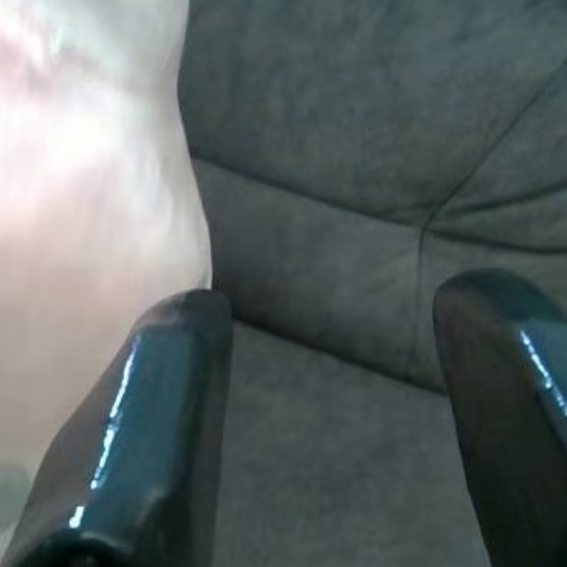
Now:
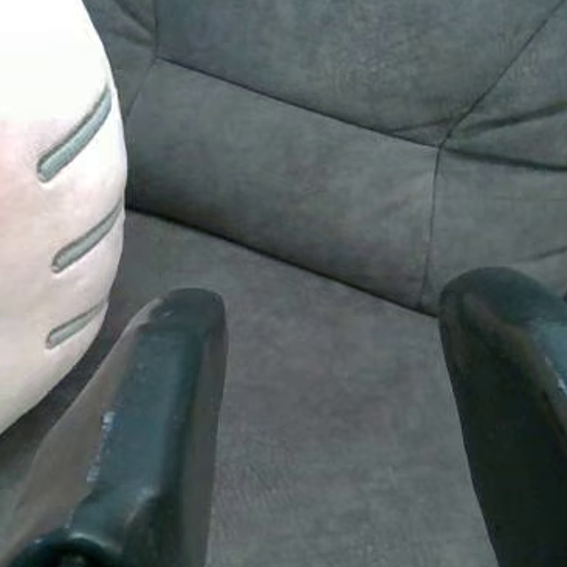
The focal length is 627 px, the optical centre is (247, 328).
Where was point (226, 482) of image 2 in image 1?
[217, 562]
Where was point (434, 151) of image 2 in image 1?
[418, 232]
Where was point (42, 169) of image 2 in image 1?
moved
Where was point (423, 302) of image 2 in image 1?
[411, 375]
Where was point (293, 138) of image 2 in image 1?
[284, 220]
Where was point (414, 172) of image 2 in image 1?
[399, 252]
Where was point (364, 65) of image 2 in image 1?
[350, 155]
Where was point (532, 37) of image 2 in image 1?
[507, 132]
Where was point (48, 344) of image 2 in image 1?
moved
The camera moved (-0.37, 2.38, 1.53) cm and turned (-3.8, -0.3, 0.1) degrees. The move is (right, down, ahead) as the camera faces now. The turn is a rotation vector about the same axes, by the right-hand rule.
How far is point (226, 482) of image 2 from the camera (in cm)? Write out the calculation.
Match in image 1: (217, 562)
Lens distortion: small
With the camera's turn undone = (217, 562) rotated by (3.8, 0.3, -0.1) degrees = (221, 516)
Parallax in y = 516 - 482 = 34 px
Pixels from centre = 516 - 328 = 188 px
Depth = (focal length × move down - pixels from centre × move ahead) / parallax = (627 × 2.38 - 188 × 1.53) / 34 = (1492.26 - 287.64) / 34 = 1204.62 / 34 = 35.4 cm
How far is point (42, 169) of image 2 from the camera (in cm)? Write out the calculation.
Match in image 1: it moved, so can't triangulate
Depth by eye ≈ 25.0 cm
